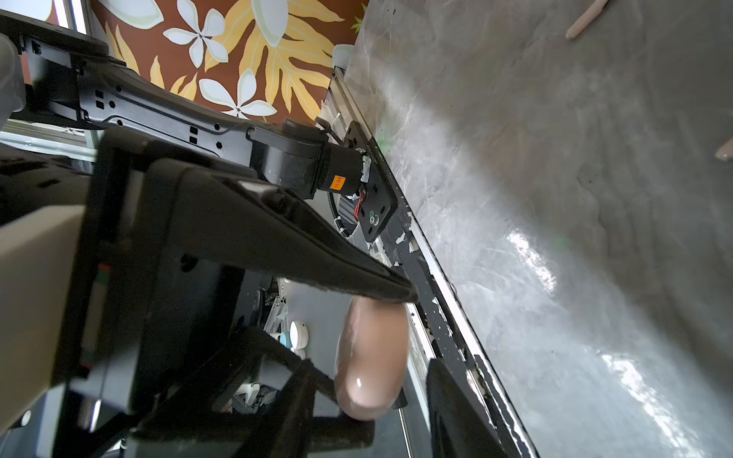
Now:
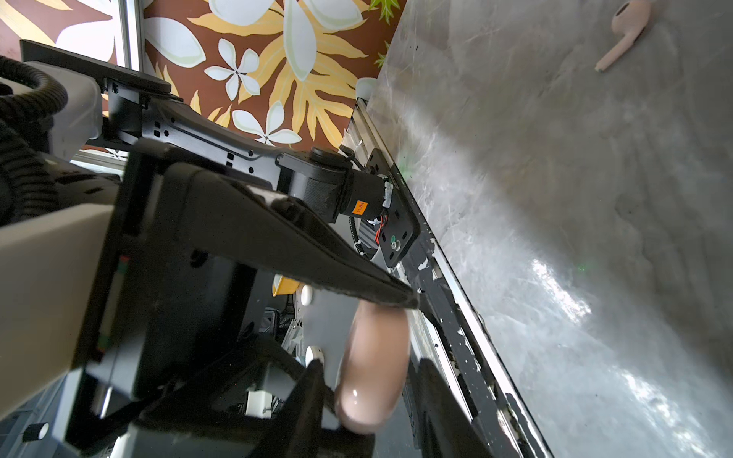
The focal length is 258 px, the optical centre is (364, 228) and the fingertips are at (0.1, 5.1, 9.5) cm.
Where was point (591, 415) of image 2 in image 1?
[546, 369]
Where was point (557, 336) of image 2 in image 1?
[521, 300]
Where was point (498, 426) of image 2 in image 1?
[467, 384]
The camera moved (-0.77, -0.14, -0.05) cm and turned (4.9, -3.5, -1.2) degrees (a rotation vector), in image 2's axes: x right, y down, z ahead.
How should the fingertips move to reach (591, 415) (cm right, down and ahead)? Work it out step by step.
In image 1: (546, 369)
Lens distortion: small
Corrected for the turn = (546, 369) rotated by (-4.9, 3.5, 1.2) degrees = (578, 411)
Shift in x = 578 - 591 = -13 px
Pixels from centre = 578 - 364 = 214 px
Depth = (focal length × move right - pixels from centre × move ahead) / shift = (258 × (-0.77) - 214 × (-0.05)) / (-13) = (-198.66 - (-10.7)) / (-13) = -187.96 / (-13) = 14.5 cm
Right of the camera ≈ 12.8 cm
Down from the camera ≈ 9.9 cm
Offset = (right, down, depth) - fingertips = (12.8, 9.9, 14.5) - (0.1, 5.1, 9.5) = (12.7, 4.8, 5.0) cm
Between the fingers? no
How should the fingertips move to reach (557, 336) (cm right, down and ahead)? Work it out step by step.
In image 1: (521, 300)
Lens distortion: small, but non-square pixels can throw off triangulation
Depth by eye ≈ 16.3 cm
Right of the camera ≈ 12.3 cm
Down from the camera ≈ 6.4 cm
Offset = (right, down, depth) - fingertips = (12.3, 6.4, 16.3) - (0.1, 5.1, 9.5) = (12.2, 1.3, 6.8) cm
Between the fingers? no
